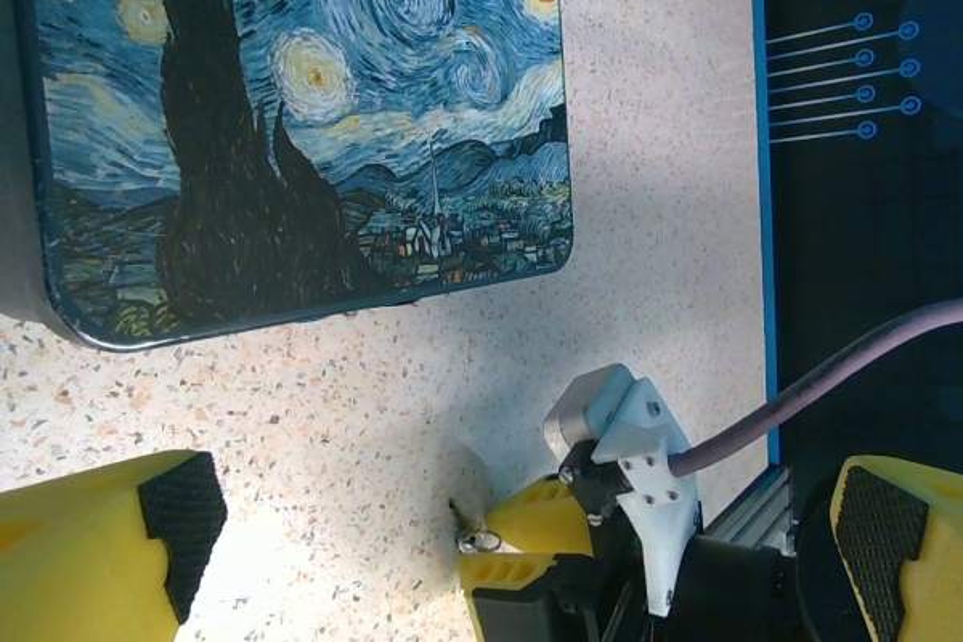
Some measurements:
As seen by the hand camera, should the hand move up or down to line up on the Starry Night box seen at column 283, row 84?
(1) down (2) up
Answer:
2
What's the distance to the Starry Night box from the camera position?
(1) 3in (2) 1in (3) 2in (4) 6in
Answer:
4
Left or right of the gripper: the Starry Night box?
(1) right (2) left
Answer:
2
